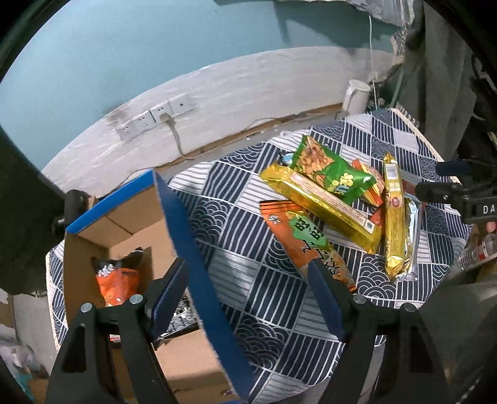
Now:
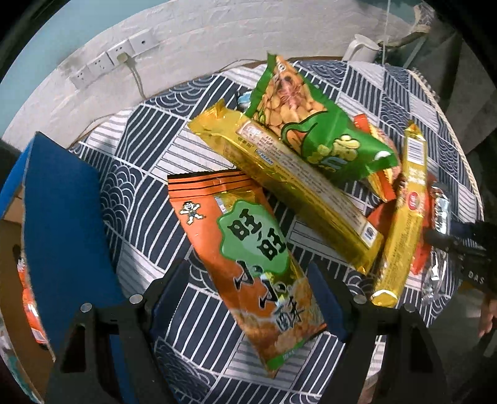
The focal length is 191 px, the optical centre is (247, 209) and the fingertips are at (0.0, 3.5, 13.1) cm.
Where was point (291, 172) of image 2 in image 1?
[320, 197]
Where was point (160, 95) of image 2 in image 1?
[229, 155]
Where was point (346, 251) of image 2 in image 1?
[357, 239]
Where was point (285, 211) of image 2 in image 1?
[319, 221]
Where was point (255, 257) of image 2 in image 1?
[309, 238]
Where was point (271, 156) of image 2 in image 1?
[309, 189]
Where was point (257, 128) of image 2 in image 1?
[299, 176]
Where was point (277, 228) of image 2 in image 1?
[317, 227]
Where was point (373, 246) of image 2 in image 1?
[373, 232]
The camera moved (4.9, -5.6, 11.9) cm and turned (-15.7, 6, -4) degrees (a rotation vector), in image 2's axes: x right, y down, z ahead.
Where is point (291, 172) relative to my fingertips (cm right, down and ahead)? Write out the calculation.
Match in image 1: (320, 197)
Lens distortion: small
Corrected for the turn = (320, 197) rotated by (15.7, -6, 4) degrees = (303, 148)
Parallax in y = 148 - 172 = -24 px
Pixels from centre = 148 - 209 = -61 px
Depth = (focal length * move down - pixels from centre * move ahead) / parallax = (191 * (-5.6) - (-61) * 11.9) / (-24) = (-1069.6 - (-725.9)) / (-24) = -343.7 / (-24) = 14.3 cm
Right of the camera ≈ 3.4 cm
Down from the camera ≈ -2.9 cm
Offset = (right, down, depth) - fingertips = (3.4, -2.9, 14.3) - (0.0, 3.5, 13.1) = (3.4, -6.4, 1.2) cm
Between the fingers? no
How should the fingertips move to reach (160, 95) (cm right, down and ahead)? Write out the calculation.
Match in image 1: (229, 155)
Lens distortion: too large to triangulate
Depth by eye ≈ 18.5 cm
Right of the camera ≈ -10.6 cm
Down from the camera ≈ -13.9 cm
Offset = (right, down, depth) - fingertips = (-10.6, -13.9, 18.5) - (0.0, 3.5, 13.1) = (-10.6, -17.4, 5.4) cm
Between the fingers? no
